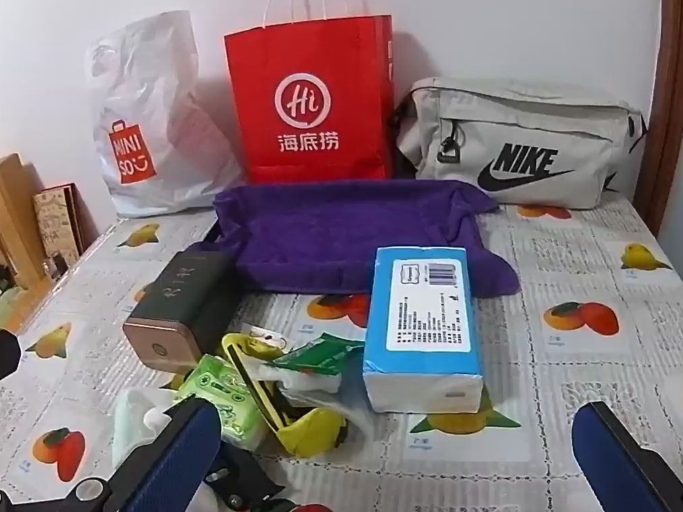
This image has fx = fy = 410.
Turning the image 90 degrees clockwise, in which half would the grey Nike bag at (531, 142) land, top or bottom?
A) top
B) bottom
Answer: B
Would a photo of the grey Nike bag at (531, 142) taken from the same distance as one of the blue tissue pack at (420, 364) show it larger?
A) yes
B) no
Answer: A
If a slot were cut just big enough for the grey Nike bag at (531, 142) to pass through lying flat, could the blue tissue pack at (420, 364) also pass through it?
A) yes
B) no
Answer: A
